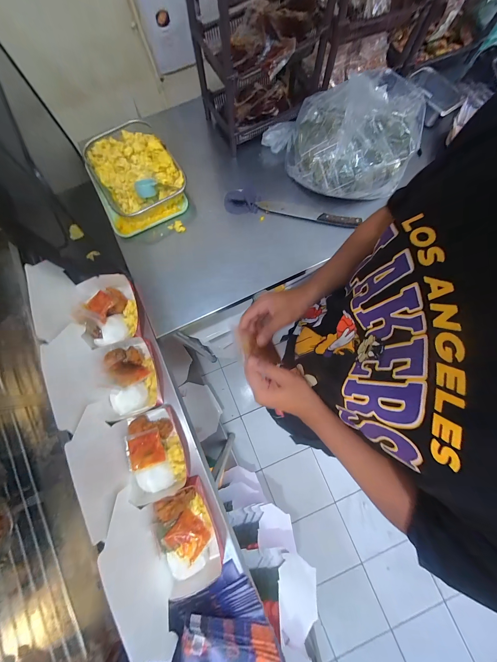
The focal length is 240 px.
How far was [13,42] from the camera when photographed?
2.551 feet

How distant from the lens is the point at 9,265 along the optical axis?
546 mm

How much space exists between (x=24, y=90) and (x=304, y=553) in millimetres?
1935

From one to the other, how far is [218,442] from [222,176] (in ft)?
3.73

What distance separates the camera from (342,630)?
1125 millimetres

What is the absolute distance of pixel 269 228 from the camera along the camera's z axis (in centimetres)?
67.2

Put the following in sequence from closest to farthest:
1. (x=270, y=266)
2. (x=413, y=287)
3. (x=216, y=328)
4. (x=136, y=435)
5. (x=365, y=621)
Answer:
1. (x=413, y=287)
2. (x=136, y=435)
3. (x=270, y=266)
4. (x=216, y=328)
5. (x=365, y=621)

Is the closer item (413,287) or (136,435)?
(413,287)

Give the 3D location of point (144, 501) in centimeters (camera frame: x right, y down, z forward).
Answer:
(-21.9, 35.9, 50.2)

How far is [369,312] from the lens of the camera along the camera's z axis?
283 millimetres

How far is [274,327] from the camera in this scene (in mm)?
392

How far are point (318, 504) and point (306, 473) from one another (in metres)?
0.15

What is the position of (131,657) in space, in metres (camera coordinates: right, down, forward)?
(-0.172, 0.478, 0.349)

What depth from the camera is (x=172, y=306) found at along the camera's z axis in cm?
63.0

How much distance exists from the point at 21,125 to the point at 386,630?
2356mm

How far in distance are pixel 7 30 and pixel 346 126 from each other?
1100 mm

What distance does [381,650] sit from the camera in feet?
3.85

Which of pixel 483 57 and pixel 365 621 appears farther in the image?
pixel 365 621

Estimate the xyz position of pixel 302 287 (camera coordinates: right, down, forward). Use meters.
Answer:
(0.095, -0.076, 0.420)

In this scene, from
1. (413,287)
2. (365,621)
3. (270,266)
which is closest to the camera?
(413,287)

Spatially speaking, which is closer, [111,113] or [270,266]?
[270,266]

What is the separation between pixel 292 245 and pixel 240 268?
156 millimetres

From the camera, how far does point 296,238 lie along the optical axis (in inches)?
25.92
